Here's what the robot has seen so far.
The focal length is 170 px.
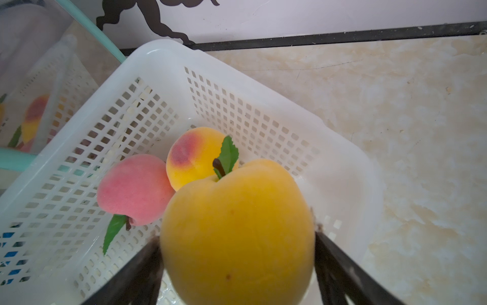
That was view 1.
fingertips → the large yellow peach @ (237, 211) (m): 0.030
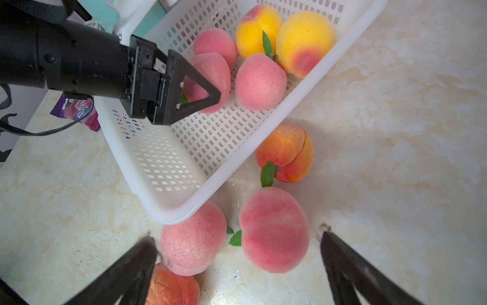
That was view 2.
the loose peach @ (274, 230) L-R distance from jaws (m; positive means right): 0.035
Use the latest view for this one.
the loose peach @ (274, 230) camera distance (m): 0.171
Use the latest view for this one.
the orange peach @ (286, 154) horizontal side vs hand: right
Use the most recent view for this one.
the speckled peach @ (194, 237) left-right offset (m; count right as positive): -0.049
